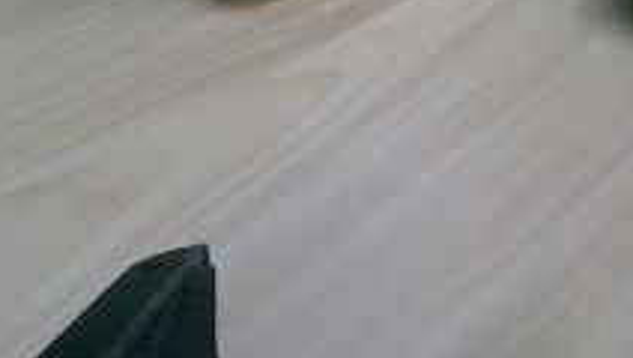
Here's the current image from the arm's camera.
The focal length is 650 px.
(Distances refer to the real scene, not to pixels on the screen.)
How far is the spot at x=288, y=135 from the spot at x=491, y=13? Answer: 10.1 centimeters
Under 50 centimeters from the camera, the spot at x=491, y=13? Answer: yes
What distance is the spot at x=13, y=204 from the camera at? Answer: 18.6 centimeters
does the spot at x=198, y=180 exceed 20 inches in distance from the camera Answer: no
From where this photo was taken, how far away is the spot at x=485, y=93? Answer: 22.2 centimeters
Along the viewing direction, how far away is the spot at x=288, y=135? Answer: 20.6 centimeters
